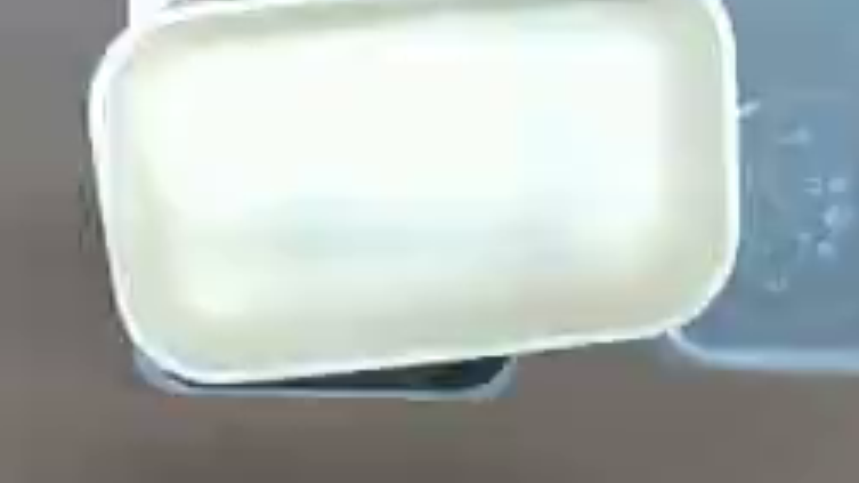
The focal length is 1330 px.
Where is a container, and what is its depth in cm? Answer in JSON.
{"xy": [470, 162], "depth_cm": 45.8}
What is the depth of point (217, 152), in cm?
46.6
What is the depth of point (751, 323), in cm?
51.9
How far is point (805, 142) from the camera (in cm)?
49.8
